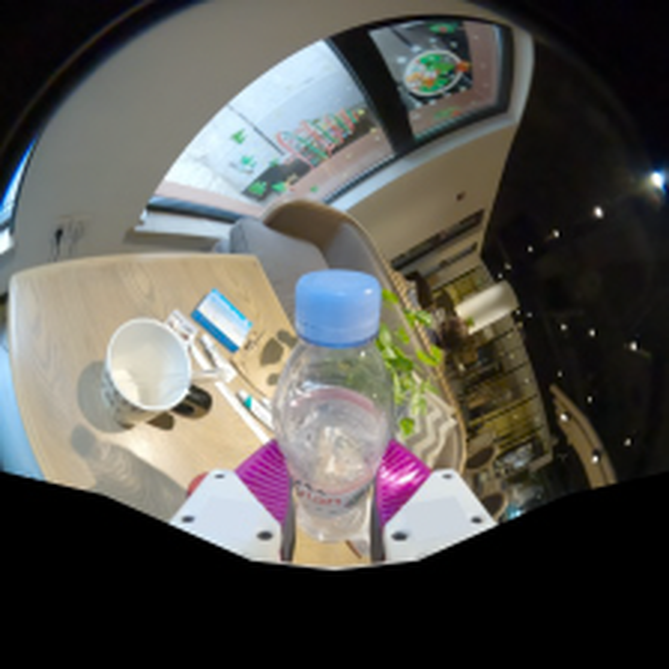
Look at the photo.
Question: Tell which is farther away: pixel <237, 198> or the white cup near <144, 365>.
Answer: pixel <237, 198>

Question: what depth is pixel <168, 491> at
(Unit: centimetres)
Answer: 22.8

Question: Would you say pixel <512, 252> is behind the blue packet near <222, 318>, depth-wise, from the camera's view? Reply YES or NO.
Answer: YES.

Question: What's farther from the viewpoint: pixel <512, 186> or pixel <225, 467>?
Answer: pixel <512, 186>

